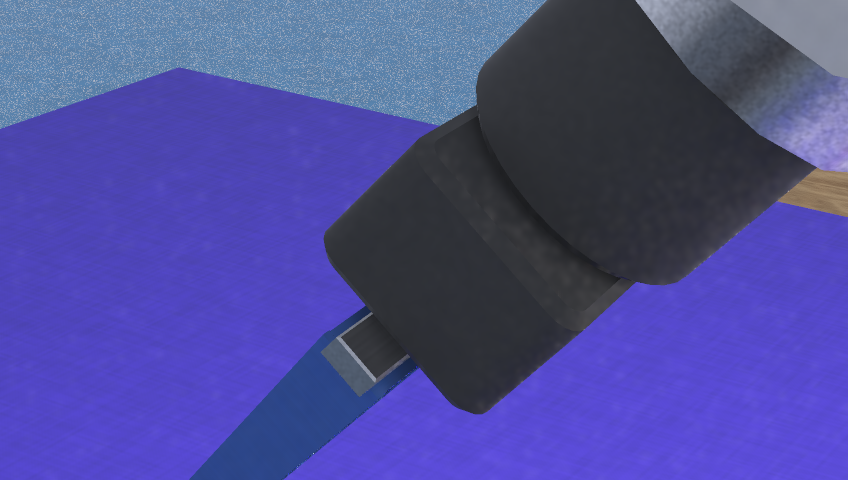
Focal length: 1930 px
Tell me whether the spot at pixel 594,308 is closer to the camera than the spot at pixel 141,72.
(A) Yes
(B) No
(A)

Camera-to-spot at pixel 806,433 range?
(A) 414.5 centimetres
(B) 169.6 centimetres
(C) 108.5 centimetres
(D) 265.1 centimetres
(C)

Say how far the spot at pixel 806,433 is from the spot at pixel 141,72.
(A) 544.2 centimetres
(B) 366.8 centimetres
(B)

